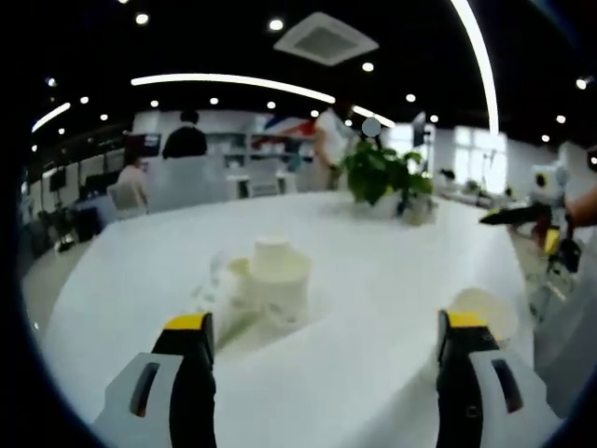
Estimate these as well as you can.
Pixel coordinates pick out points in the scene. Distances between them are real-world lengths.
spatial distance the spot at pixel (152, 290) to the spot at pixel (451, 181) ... 408.5 centimeters
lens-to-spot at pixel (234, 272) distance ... 21.7 centimeters
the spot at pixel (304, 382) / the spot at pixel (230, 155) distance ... 520.3 centimeters
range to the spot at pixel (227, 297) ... 19.1 centimeters
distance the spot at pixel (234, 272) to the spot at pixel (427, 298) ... 29.4 centimeters
